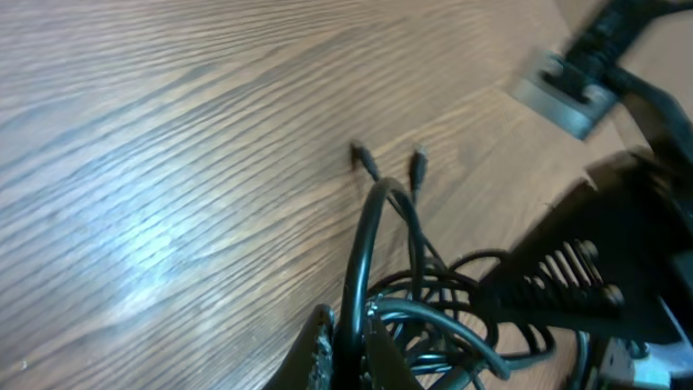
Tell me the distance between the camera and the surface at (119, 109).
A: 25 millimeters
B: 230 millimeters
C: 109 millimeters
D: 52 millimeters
B
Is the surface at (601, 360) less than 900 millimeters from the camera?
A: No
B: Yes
B
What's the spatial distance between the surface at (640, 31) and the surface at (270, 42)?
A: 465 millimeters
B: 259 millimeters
B
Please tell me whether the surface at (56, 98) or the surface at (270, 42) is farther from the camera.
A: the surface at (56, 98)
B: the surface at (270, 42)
B
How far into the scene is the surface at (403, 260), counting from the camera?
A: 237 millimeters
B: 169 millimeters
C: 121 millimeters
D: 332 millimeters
D
